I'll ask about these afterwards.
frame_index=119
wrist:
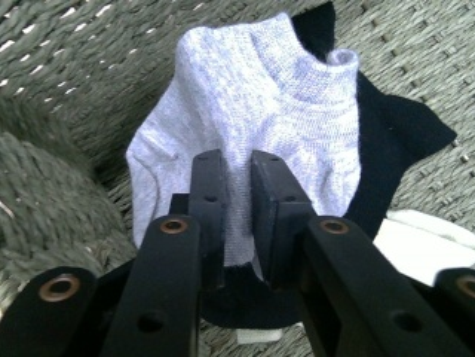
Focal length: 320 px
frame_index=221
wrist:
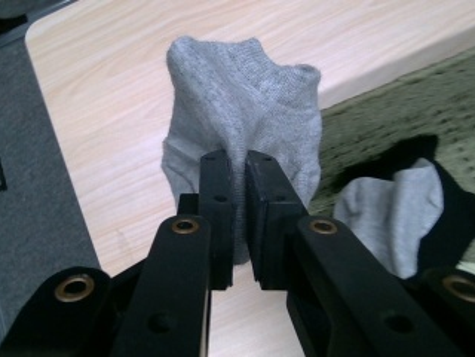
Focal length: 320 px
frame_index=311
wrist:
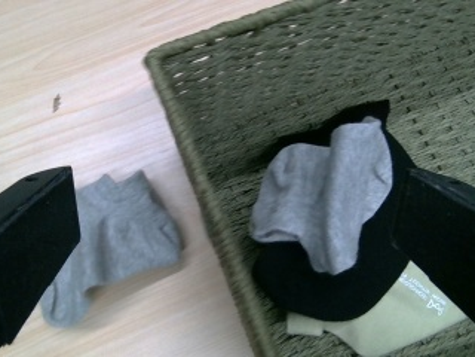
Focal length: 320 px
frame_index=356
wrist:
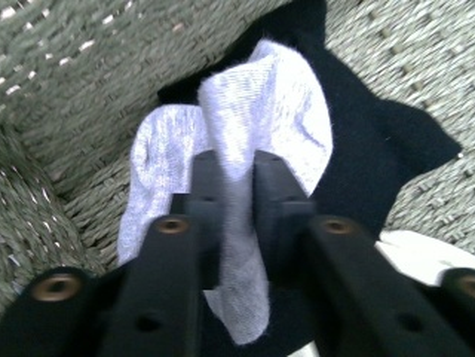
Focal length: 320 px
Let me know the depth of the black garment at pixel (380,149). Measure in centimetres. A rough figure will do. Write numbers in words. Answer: Sixteen centimetres
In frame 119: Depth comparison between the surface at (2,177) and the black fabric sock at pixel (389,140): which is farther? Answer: The black fabric sock at pixel (389,140)
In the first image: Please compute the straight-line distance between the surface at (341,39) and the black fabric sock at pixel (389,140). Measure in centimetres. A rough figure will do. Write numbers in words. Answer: Six centimetres
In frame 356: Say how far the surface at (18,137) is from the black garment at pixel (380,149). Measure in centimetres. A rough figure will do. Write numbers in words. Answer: Seventeen centimetres
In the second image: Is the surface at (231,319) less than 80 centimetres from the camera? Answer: Yes
